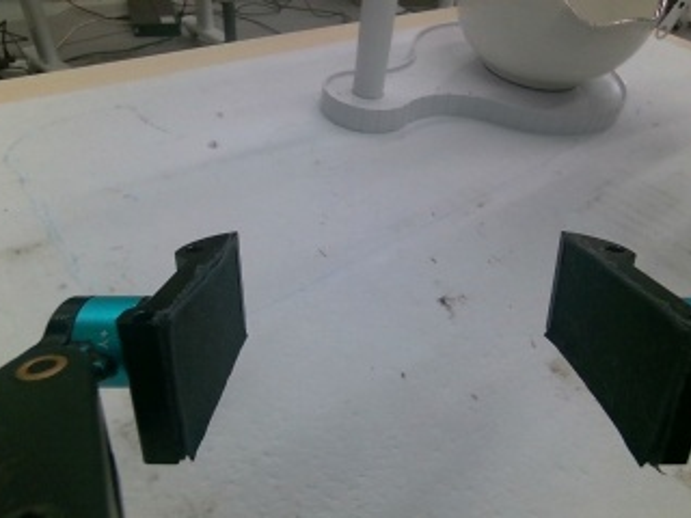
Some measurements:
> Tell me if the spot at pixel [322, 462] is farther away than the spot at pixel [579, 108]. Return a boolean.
False
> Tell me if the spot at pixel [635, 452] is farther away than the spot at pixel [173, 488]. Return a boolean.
False
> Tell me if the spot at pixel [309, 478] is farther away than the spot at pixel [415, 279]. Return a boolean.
False
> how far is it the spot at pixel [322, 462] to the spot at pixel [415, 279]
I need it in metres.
0.090 metres
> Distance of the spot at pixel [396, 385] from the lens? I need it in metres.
0.169 metres
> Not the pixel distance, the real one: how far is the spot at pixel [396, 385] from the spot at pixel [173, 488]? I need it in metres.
0.079 metres
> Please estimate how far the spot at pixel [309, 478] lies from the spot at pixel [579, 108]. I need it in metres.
0.301 metres
